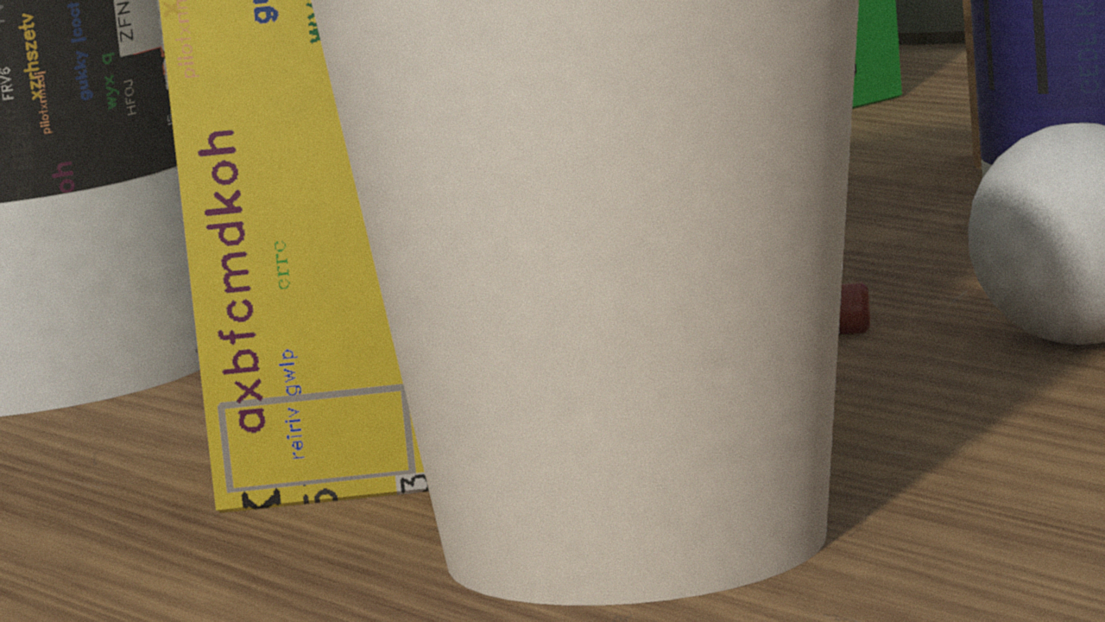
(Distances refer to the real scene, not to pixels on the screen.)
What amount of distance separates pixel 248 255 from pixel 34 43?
10.3 centimetres

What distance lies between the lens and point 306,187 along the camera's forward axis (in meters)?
0.612

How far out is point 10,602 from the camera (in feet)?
1.907

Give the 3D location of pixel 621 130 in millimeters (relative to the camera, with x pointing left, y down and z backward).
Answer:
(-10, -25, -527)

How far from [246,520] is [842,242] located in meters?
0.117

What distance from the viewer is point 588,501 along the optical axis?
0.546m

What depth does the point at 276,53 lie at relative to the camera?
60.7 cm

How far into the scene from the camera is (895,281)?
0.753 metres

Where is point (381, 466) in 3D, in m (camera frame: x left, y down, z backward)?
(0.028, 0.025, -0.622)

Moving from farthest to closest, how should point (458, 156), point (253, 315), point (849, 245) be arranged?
1. point (849, 245)
2. point (253, 315)
3. point (458, 156)

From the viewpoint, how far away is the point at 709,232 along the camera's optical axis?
0.535 meters

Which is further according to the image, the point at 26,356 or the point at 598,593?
the point at 26,356

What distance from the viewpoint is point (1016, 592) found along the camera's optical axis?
1.769 feet

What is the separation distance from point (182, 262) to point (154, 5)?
49 millimetres

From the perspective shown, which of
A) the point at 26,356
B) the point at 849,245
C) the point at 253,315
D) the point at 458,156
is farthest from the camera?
the point at 849,245

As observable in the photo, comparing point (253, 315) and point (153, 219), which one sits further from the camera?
point (153, 219)

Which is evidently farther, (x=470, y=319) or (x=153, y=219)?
(x=153, y=219)

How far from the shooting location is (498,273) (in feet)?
1.763

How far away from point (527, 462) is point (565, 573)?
0.018 m

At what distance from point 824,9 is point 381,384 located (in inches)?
4.63

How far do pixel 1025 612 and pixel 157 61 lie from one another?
25.0 cm

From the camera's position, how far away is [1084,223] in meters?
0.663

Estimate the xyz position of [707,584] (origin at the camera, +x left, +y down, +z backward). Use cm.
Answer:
(-2.3, 4.0, -55.2)
